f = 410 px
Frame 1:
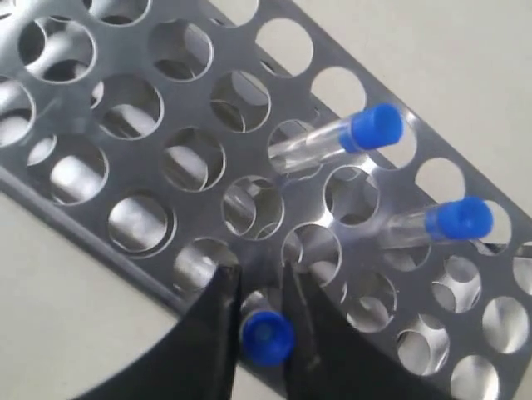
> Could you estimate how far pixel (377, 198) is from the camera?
150 millimetres.
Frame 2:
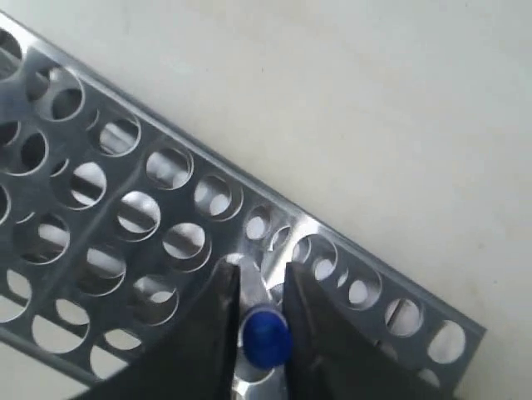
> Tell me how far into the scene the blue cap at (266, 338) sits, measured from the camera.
92 millimetres.
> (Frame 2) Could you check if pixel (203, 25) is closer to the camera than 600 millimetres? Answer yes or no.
Yes.
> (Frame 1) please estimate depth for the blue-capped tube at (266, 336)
98 millimetres.
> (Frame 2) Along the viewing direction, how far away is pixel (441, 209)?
295 millimetres.
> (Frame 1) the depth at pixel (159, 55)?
134 millimetres.
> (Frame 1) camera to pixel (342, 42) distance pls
249 millimetres.
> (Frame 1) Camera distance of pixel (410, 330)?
146 millimetres.
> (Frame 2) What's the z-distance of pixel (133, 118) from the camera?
174 millimetres.
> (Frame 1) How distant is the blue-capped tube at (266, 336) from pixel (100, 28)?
103 millimetres.
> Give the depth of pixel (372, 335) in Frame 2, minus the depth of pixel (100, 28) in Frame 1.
65 millimetres.
